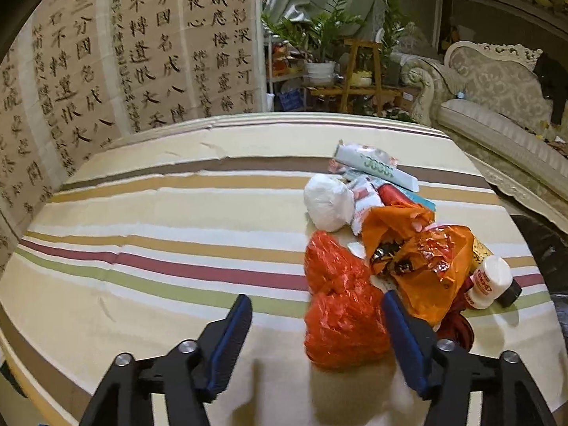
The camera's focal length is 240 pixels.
closest between the red plastic bag at (346, 332) and the white tissue at (329, 201): red plastic bag
true width of the white tissue at (329, 201) (centimetres): 3.5
